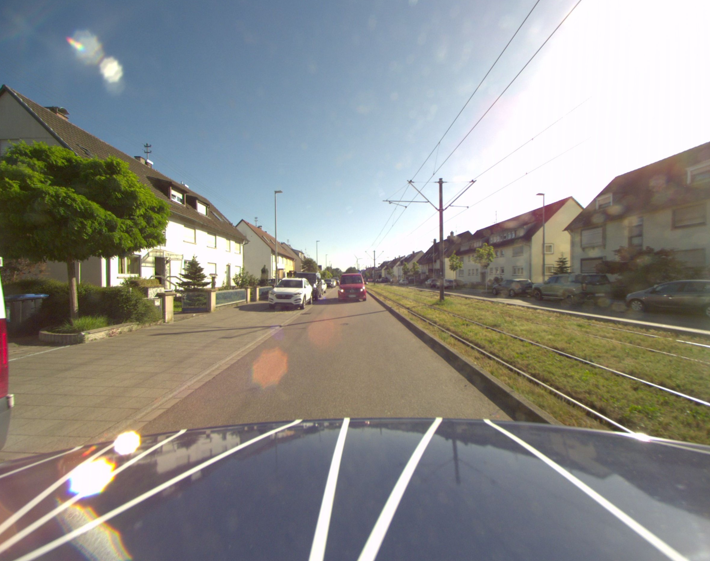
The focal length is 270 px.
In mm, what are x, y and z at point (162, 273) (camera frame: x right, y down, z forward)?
(-12619, -442, 17346)

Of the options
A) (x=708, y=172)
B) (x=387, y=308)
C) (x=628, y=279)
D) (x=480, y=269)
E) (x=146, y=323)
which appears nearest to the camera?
(x=146, y=323)

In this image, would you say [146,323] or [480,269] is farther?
[480,269]

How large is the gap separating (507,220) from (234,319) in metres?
49.2

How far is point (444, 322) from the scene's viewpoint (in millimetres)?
9738

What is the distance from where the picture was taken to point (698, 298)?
1069 cm

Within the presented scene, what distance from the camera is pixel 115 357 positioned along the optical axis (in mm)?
5540

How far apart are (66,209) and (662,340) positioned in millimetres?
14021

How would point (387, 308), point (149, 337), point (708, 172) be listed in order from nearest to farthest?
1. point (149, 337)
2. point (387, 308)
3. point (708, 172)

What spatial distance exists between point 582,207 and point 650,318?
30.8 metres

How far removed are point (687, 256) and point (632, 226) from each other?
4516mm

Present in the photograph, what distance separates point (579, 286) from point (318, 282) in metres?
15.9

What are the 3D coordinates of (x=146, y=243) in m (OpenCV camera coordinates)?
(-5.79, -1.00, 7.36)

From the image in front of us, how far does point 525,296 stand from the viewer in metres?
22.4

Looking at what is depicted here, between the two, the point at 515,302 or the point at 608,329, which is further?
the point at 515,302

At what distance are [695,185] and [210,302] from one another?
31029 mm

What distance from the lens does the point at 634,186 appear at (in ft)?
82.0

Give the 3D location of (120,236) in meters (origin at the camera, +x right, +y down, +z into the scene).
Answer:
(-5.73, -1.07, 6.47)

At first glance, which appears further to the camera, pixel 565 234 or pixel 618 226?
pixel 565 234

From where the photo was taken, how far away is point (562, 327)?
337 inches

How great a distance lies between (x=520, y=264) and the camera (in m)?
37.6

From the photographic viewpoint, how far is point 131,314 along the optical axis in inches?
294

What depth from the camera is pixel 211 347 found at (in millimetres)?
6738
